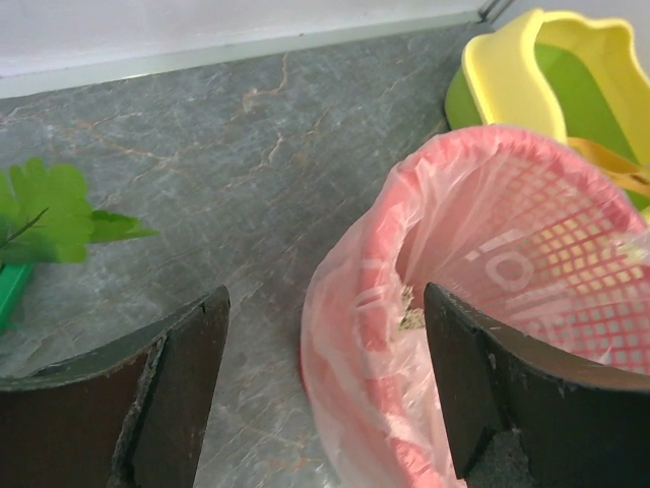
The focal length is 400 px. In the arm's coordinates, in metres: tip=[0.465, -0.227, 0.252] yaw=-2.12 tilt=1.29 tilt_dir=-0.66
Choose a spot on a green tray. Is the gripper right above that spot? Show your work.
Green tray: pixel (14, 277)
Spot straight below the gripper: (235, 364)
Error right in the picture ≈ -0.156 m
Error up in the picture ≈ 0.043 m
Picture right, in the arm's axes = (cos(yaw), sin(yaw)) = (cos(-2.12), sin(-2.12)) = (-0.522, -0.853)
Picture up, in the arm's axes = (-sin(yaw), cos(yaw)) = (0.853, -0.522)
Move = error right × picture right + error up × picture up = -0.156 × (-0.522, -0.853) + 0.043 × (0.853, -0.522) = (0.118, 0.111) m
Target = tip + move = (0.465, -0.227) + (0.118, 0.111) = (0.583, -0.116) m
Distance to move = √(0.118² + 0.111²) = 0.162 m
Lined up (within 0.02 m)? 0.162 ≥ 0.02, so no
